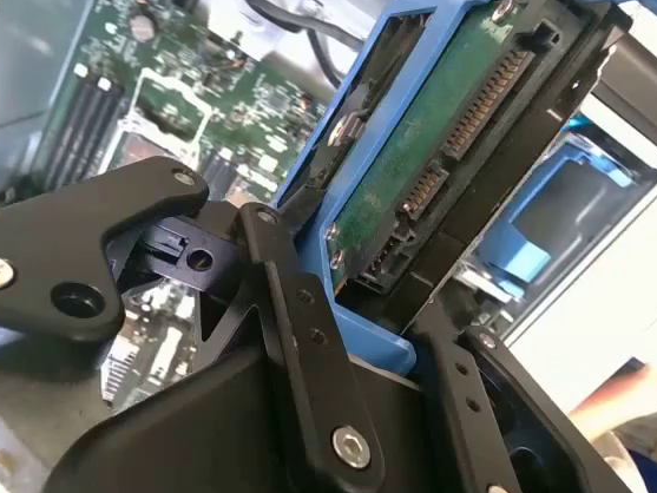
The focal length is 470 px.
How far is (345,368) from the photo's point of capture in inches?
3.20

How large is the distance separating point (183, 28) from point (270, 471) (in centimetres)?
41.1

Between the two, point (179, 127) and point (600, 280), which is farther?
point (600, 280)

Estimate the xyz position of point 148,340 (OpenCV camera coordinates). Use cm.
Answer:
(-19.1, 9.9, 49.4)

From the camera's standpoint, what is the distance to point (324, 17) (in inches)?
12.41

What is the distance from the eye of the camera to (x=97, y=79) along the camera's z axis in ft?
1.33

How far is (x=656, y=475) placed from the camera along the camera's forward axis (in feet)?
3.03

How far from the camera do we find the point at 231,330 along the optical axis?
10.0 cm

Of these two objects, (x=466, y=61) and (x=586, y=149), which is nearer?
(x=466, y=61)

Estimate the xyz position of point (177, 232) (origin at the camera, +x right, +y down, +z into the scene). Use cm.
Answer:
(-3.6, -0.3, 11.1)

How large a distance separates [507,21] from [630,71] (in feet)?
0.72

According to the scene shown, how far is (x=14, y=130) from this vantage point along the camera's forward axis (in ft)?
1.23

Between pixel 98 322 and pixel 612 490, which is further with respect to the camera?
pixel 612 490

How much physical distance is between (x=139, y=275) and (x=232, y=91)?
0.34 metres

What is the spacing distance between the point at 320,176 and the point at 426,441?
100 mm

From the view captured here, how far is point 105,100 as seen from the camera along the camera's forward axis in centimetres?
41.4

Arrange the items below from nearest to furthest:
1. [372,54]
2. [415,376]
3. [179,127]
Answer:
[415,376] < [372,54] < [179,127]

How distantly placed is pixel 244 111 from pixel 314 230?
32.0cm

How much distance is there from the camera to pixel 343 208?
136mm

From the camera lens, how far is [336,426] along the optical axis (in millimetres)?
70

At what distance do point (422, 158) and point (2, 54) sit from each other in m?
0.31

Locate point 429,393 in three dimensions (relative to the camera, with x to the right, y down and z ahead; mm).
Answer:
(21, 31, 99)

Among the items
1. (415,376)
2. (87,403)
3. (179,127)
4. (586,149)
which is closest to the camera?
(87,403)
